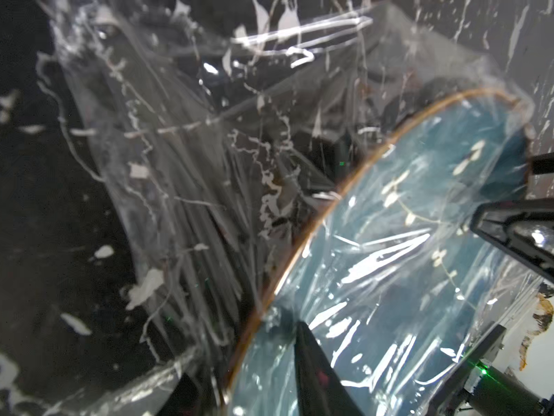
Of the two, the surface at (x=15, y=400) and the surface at (x=303, y=309), which one is farther back?
Answer: The surface at (x=303, y=309) is the farther one.
How far apart are the surface at (x=303, y=309) and the surface at (x=47, y=376) in real space, point to point?
Answer: The distance is about 9.4 cm.
depth from camera for the surface at (x=47, y=376)
Answer: I'd estimate 6.5 cm.
Can you tell how far the surface at (x=78, y=368) is from the camera?
Answer: Approximately 6.9 cm.
How far does the camera sit from the surface at (x=148, y=390)?
Answer: It's about 8.5 cm away.
In this photo, does the surface at (x=390, y=95) lie less than 30 cm from the point the shot was taken from?
Answer: Yes.
Determine the distance from the surface at (x=15, y=400) to the surface at (x=78, y=368).
Answer: Best guess: 1.5 cm.
